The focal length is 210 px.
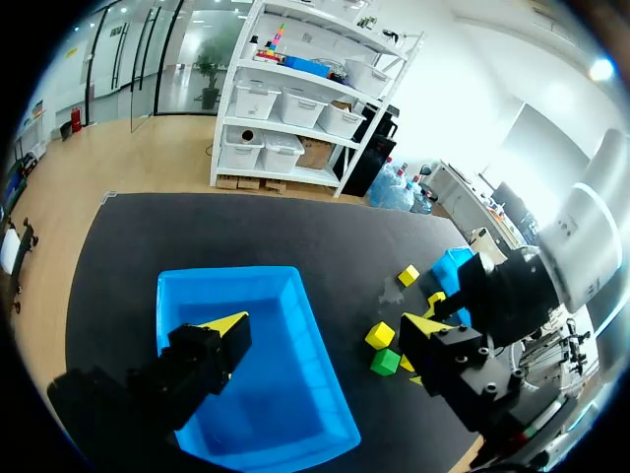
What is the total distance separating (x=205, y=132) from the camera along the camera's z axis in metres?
1.908

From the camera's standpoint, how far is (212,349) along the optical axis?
0.212 feet

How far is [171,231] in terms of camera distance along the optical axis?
0.283m

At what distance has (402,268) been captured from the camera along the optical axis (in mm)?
451

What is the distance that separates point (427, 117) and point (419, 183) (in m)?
0.885

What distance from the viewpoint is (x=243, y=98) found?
3.283ft

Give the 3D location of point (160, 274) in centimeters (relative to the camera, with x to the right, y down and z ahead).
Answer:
(-18.2, 3.7, 17.5)

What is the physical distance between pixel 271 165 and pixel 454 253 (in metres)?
1.374

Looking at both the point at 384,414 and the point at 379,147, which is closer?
the point at 384,414

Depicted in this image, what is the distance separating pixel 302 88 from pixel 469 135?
2509mm

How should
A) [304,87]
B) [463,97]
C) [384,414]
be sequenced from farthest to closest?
1. [463,97]
2. [304,87]
3. [384,414]

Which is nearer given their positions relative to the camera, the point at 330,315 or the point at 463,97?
the point at 330,315

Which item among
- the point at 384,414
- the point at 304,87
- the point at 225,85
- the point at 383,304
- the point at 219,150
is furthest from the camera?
the point at 304,87

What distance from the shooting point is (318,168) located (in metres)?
1.783

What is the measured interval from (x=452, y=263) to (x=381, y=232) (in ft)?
0.661

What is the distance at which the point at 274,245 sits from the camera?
13.99 inches

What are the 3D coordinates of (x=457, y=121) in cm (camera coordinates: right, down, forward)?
(181.4, -162.6, 205.7)

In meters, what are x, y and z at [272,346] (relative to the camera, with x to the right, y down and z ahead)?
(-0.068, 0.138, 0.240)

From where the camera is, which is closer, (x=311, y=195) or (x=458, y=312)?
(x=458, y=312)

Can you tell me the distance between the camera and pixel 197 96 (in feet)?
6.539

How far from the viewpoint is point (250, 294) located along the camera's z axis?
0.257m

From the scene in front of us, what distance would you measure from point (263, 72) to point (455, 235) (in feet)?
5.776

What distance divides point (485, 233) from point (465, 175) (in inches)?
52.03
